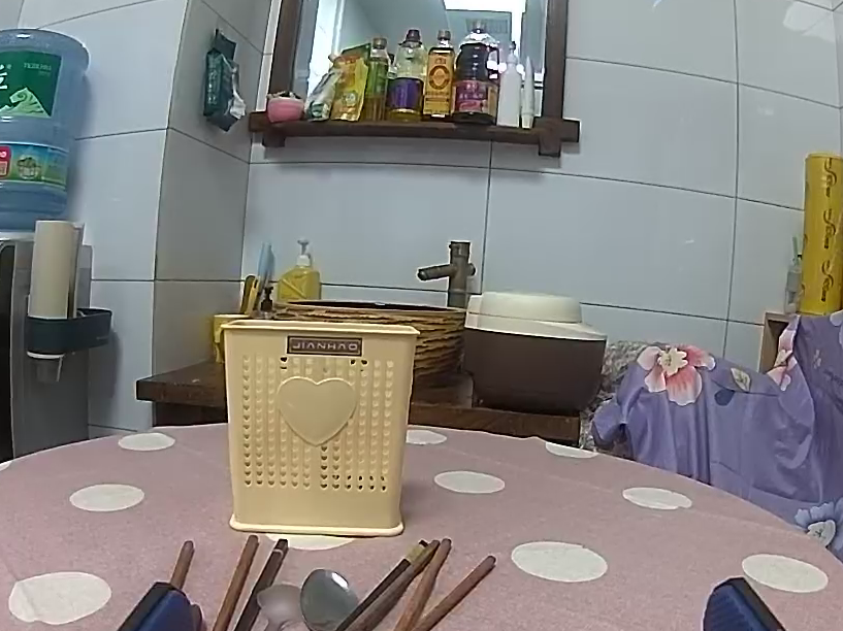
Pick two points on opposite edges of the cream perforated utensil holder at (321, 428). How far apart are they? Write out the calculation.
Actual span: about 12.8 cm
Opposite edges: (229, 425), (404, 430)
Span in pixels = sqrt((404 - 229)^2 + (430 - 425)^2) = 175 px
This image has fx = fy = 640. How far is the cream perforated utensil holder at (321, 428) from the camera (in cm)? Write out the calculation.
Depth = focal length * actual span / span in pixels = 640 * 12.8 / 175 = 46.8 cm
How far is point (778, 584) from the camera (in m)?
0.40
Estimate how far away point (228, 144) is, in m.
1.30
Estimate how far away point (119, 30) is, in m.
1.01
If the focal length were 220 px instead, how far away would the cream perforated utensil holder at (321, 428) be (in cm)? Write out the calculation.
Depth = focal length * actual span / span in pixels = 220 * 12.8 / 175 = 16.1 cm
